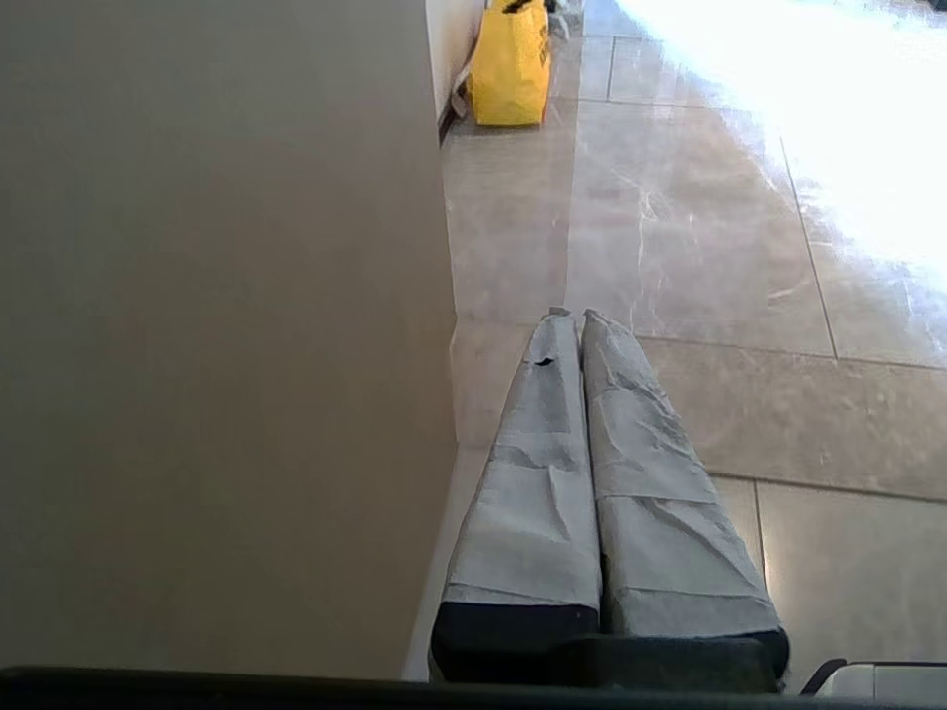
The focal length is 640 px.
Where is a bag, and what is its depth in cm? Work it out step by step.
Position in the image: (509, 82)
Endpoints: (472, 63), (549, 63)
Apparent size = 549 - 472 = 77 px
Physical size ≈ 18.3 cm
Distance from the camera = focal length * physical size / apparent size = 640 * 18.3 / 77 = 152.1 cm
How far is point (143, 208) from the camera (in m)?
0.23
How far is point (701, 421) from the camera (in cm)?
93.8
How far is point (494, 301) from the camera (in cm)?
111.3
